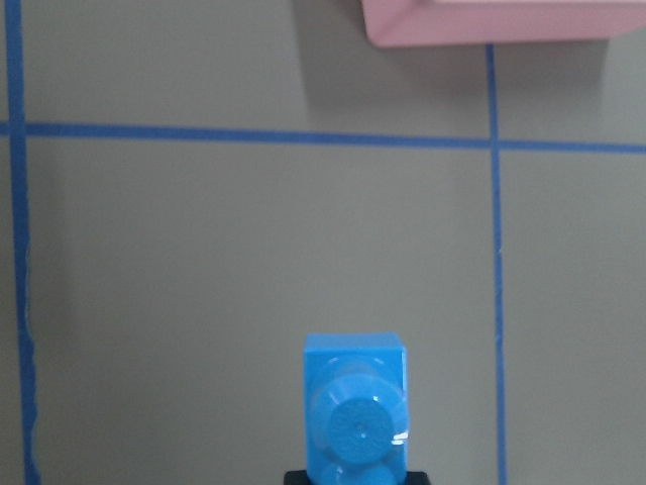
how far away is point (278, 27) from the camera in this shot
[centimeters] Approximately 39.9 centimeters.
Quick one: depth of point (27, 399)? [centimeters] I'd estimate 33.0 centimeters.
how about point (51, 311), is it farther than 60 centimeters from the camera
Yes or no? No.
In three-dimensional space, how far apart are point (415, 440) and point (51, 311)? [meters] Roughly 0.314 meters.
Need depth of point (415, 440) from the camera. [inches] The depth is 16.4 inches.
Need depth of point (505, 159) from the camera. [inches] Maybe 18.2 inches.
